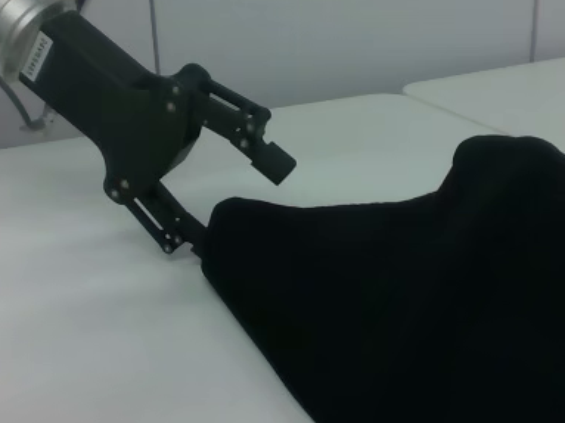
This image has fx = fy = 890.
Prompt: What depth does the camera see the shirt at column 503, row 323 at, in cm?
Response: 42.0 cm from the camera.

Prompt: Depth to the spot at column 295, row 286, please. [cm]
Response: That's 45.8 cm.

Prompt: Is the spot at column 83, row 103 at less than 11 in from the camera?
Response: no

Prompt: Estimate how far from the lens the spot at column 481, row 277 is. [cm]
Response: Maybe 46.3 cm.

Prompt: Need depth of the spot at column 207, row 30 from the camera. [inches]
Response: The depth is 32.0 in.

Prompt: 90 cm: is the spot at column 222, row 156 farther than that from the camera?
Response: no

